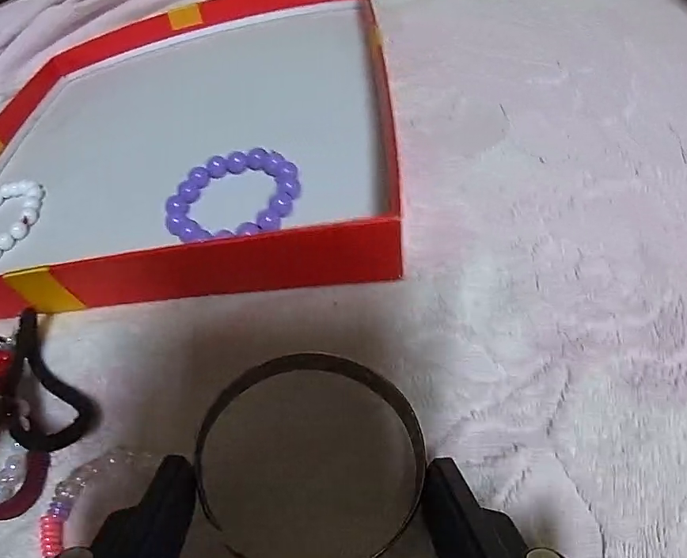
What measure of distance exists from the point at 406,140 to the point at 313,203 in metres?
0.060

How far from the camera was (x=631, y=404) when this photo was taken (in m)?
0.131

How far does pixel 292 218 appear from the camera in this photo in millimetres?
186

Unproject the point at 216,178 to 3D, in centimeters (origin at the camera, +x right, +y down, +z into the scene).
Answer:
(-5.5, -4.5, 20.8)

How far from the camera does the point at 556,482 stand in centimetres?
11.9

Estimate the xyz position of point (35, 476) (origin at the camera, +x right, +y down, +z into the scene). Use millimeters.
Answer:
(-106, 66, 133)

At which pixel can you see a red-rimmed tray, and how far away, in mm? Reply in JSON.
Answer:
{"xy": [216, 276], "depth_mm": 163}

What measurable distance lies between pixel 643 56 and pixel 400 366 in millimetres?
301

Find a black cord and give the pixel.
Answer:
(58, 407)

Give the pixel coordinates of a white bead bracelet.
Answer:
[2,221]

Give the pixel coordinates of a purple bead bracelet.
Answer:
(236, 193)

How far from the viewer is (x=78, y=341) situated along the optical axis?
168 millimetres

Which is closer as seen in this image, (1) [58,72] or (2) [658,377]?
(2) [658,377]

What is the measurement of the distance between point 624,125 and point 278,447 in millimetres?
231

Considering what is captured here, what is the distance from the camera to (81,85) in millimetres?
326

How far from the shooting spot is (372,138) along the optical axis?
21.5 centimetres

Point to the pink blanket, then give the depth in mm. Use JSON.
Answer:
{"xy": [651, 256], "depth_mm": 166}

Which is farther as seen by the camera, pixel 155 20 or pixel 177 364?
pixel 155 20

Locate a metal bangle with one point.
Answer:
[307, 383]

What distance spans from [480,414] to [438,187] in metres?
0.099

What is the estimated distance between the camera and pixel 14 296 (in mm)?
168

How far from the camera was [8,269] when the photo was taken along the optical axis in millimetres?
201

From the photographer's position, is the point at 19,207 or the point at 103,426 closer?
the point at 103,426
